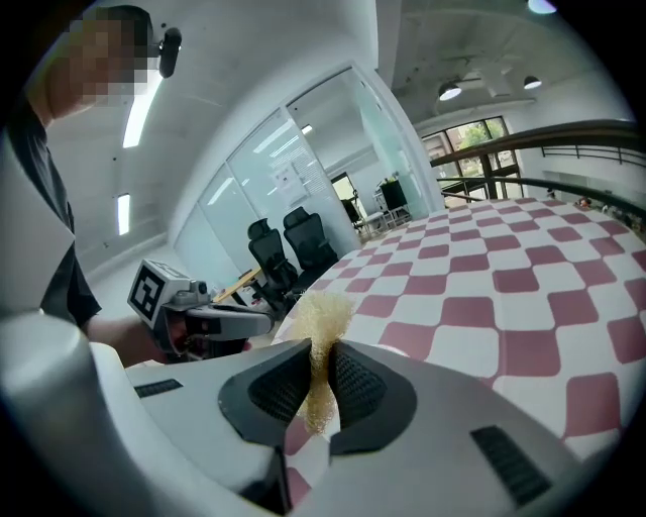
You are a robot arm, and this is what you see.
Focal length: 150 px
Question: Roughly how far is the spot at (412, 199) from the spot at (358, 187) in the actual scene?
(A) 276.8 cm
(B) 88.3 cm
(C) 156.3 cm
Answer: (A)

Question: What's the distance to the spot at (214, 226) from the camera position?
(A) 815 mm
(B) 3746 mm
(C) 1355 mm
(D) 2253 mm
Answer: (D)

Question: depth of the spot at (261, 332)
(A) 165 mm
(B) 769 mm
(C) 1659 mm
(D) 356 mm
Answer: (A)

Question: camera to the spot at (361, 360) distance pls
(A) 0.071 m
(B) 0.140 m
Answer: (A)

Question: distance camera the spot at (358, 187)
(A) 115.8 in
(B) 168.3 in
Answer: (B)

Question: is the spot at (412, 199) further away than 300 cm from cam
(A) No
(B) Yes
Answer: (A)

